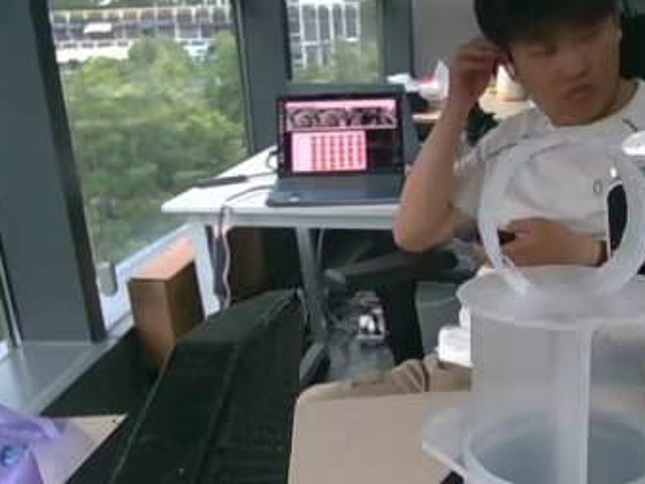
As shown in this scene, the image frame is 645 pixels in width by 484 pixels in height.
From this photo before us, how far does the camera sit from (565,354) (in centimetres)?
14.0

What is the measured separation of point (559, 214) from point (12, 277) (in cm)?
101.1

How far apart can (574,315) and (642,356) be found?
0.064 ft

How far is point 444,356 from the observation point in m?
1.028

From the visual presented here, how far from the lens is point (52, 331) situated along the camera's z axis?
1500 millimetres

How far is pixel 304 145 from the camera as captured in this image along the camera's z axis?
1.652m

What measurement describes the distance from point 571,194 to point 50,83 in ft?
3.040

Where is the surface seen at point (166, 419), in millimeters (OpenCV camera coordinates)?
(-14, 16, 71)

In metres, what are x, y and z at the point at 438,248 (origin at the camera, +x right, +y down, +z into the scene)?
(0.198, 0.011, 1.261)

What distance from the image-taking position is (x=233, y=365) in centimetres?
7.7

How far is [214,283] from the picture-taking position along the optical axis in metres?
1.546

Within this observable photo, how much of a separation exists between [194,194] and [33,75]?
364 mm

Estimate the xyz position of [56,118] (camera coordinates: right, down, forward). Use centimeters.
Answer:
(-46.6, -22.0, 142.9)

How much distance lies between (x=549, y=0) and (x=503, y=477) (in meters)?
0.896

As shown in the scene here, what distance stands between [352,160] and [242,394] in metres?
1.590

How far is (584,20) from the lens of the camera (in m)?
0.932

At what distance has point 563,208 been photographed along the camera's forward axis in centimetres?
105.0

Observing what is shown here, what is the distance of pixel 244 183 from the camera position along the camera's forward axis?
167.2 centimetres
